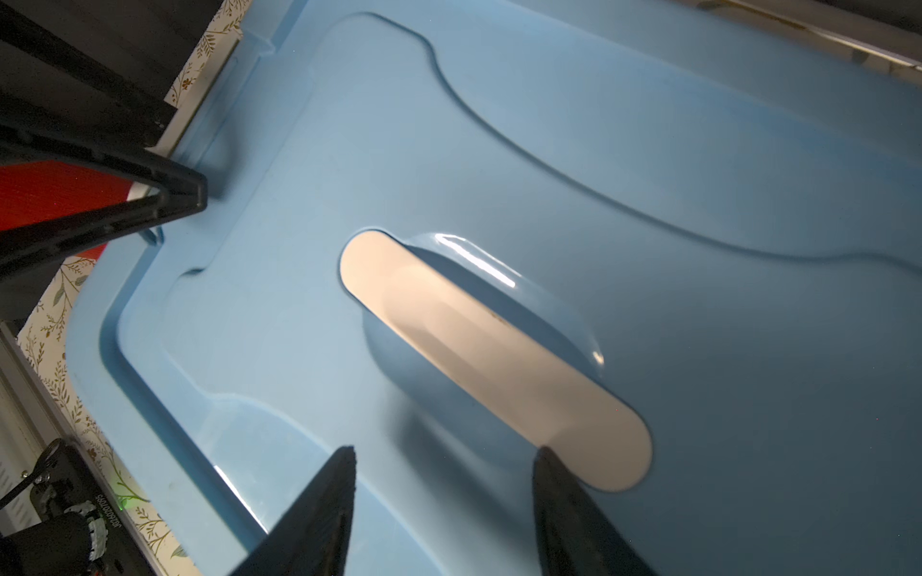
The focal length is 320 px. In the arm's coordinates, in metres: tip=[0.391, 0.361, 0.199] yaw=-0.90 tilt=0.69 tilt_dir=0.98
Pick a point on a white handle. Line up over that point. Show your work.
White handle: at (479, 349)
Spot straight below the gripper: (447, 455)
Error right in the picture ≈ 0.011 m
Error up in the picture ≈ 0.031 m
Picture right, in the arm's axes = (cos(yaw), sin(yaw)) = (cos(-0.90), sin(-0.90)) = (0.622, -0.783)
Picture up, in the arm's axes = (-sin(yaw), cos(yaw)) = (0.783, 0.622)
Move = error right · picture right + error up · picture up = 0.011 · (0.622, -0.783) + 0.031 · (0.783, 0.622) = (0.031, 0.011) m
New position = tip + move = (0.391, 0.361) + (0.031, 0.011) = (0.422, 0.372) m
Distance to move = √(0.031² + 0.011²) = 0.033 m
Already lined up (within 0.02 m)? 0.033 ≥ 0.02, so no
